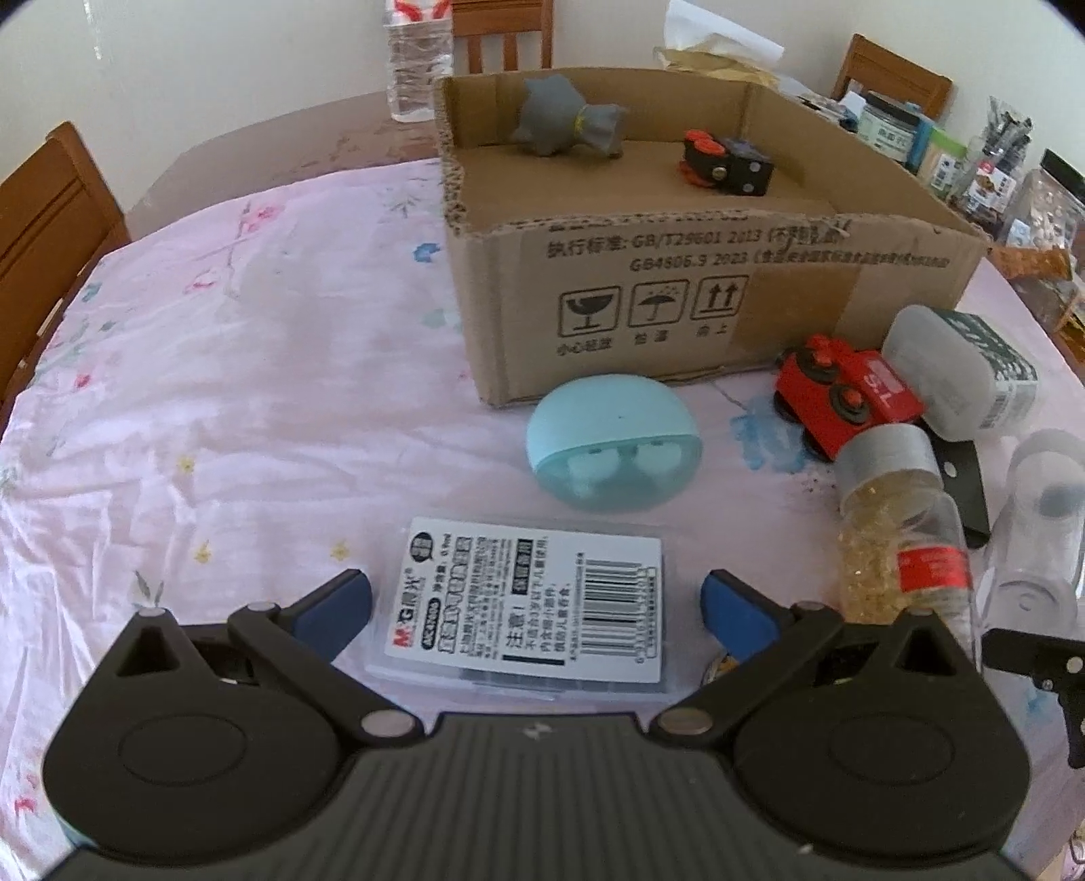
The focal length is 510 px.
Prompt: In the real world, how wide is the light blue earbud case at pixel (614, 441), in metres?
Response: Something like 0.058 metres.

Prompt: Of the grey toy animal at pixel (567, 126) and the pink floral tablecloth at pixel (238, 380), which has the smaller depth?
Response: the pink floral tablecloth

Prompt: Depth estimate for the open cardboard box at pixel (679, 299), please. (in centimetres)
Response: The camera is 16.0 centimetres from the open cardboard box at pixel (679, 299).

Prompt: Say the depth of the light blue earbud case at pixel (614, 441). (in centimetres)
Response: Depth: 15.7 centimetres.

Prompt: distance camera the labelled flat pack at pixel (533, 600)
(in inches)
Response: About 5.5 inches.

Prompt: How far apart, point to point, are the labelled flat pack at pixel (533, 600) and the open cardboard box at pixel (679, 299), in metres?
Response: I'd say 0.108 metres.

